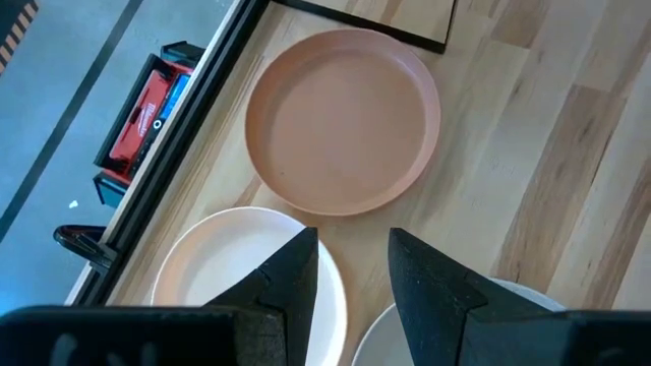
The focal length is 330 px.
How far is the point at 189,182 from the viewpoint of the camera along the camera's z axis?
0.35 metres

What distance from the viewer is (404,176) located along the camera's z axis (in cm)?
30.6

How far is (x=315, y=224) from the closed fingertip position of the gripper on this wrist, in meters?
0.21

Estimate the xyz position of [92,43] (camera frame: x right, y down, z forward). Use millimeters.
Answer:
(-1178, -714, 1628)

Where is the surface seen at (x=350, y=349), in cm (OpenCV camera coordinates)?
(2.0, 14.3, 28.7)

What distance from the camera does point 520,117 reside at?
296 millimetres

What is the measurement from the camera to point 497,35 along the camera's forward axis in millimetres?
315

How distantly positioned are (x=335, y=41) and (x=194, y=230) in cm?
23.7

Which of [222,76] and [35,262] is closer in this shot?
[222,76]

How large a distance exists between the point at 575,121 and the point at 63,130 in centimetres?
195.6

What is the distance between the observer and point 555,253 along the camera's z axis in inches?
10.60

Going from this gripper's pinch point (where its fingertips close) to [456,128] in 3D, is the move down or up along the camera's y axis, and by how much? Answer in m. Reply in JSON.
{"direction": "up", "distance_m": 0.072}

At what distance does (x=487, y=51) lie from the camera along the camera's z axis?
31.4 cm

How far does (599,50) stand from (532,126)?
0.304ft

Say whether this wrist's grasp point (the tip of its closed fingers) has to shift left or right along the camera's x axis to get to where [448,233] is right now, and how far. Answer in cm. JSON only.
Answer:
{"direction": "right", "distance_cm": 9.6}

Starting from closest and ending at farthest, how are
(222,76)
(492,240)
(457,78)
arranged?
(492,240) → (457,78) → (222,76)

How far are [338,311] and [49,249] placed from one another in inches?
66.72

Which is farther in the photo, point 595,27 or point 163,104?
point 163,104

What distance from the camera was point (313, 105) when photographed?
0.34m

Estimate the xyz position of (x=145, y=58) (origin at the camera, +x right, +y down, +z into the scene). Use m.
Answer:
(-0.853, -0.599, 1.534)

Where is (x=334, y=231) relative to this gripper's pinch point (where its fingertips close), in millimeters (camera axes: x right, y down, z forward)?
(-4, 24, 200)

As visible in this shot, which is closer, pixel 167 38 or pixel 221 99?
pixel 221 99

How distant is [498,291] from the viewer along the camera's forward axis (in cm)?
6.5

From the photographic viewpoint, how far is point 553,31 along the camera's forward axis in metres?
0.30

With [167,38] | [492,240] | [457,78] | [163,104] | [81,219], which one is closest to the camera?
[492,240]

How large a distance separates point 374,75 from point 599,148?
20.8 centimetres

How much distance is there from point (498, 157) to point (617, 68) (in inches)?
5.07
